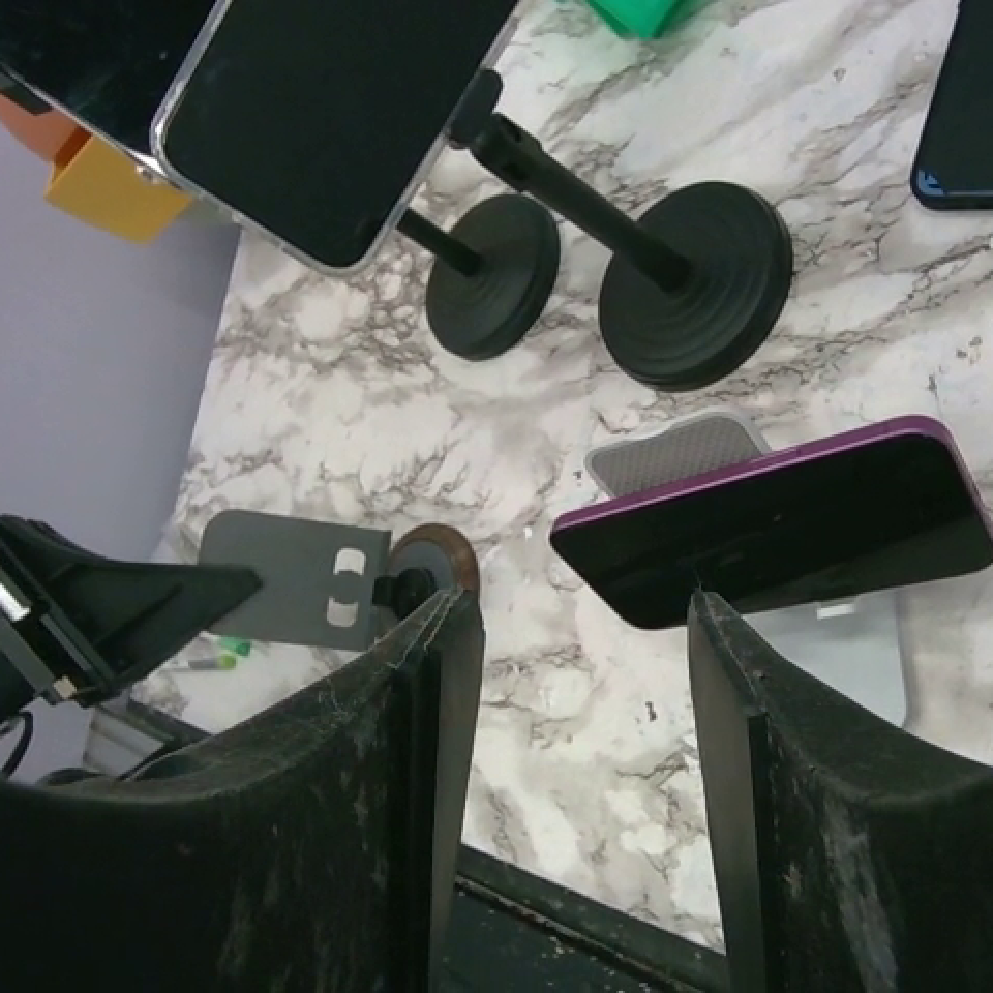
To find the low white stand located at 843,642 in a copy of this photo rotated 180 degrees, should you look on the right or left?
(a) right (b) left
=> b
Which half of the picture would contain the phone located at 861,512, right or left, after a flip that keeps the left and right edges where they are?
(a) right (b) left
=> a
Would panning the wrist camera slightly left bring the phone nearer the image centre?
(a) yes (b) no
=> b
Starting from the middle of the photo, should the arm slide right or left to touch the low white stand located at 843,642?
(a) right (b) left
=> a
